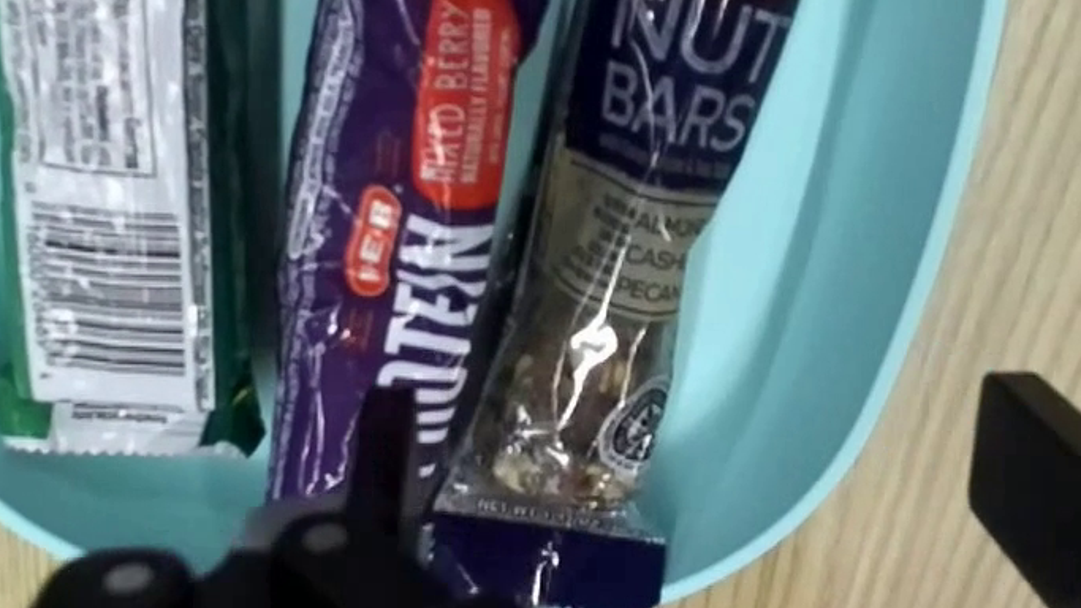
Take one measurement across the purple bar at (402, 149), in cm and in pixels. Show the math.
Real size ≈ 3.4 cm
Edge pixels: (298, 121), (504, 178)
Apparent size = √((504 − 298)² + (178 − 121)²) = 214 px
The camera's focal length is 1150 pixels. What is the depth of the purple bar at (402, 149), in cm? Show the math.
Depth = focal length × real size / apparent size = 1150 × 3.4 / 214 = 18.3 cm
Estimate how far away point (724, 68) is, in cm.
18.4
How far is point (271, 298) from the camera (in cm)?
22.5
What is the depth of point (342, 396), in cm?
19.7
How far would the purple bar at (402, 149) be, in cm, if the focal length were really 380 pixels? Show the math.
Depth = focal length × real size / apparent size = 380 × 3.4 / 214 = 6.0 cm
